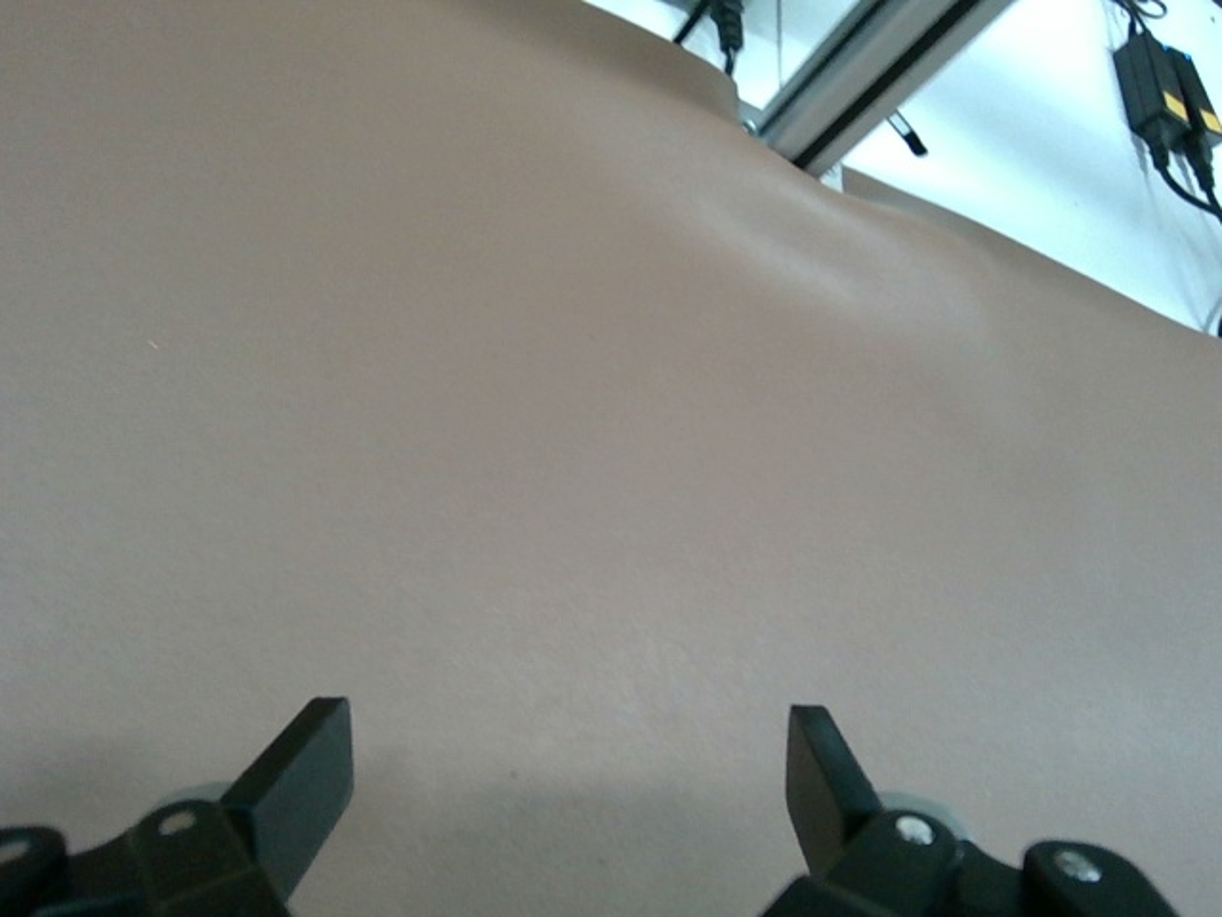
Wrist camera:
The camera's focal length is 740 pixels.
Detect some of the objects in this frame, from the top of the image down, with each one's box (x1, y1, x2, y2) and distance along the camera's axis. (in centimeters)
aluminum profile beam: [758, 0, 1012, 174]; 34.5 cm
black power adapter: [1113, 31, 1191, 164]; 63.8 cm

